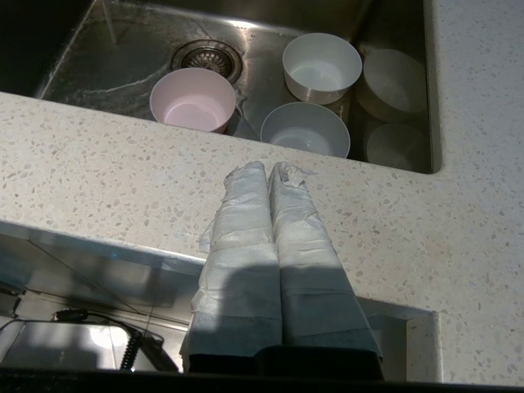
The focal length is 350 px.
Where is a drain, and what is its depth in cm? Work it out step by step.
Pixel: (212, 55)
Edges: (176, 51), (241, 65)
Size in pixels = √((241 - 176)² + (65 - 51)²) = 66 px
Physical size ≈ 11.8 cm
Depth = focal length · physical size / size in pixels = 350 · 11.8 / 66 = 62.6 cm
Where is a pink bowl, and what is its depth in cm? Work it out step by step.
Pixel: (192, 96)
Edges: (152, 90), (235, 106)
Size in pixels = √((235 - 152)² + (106 - 90)²) = 85 px
Physical size ≈ 13.3 cm
Depth = focal length · physical size / size in pixels = 350 · 13.3 / 85 = 54.8 cm
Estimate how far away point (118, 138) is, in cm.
23.8
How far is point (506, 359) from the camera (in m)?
0.190
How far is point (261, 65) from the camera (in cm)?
61.9
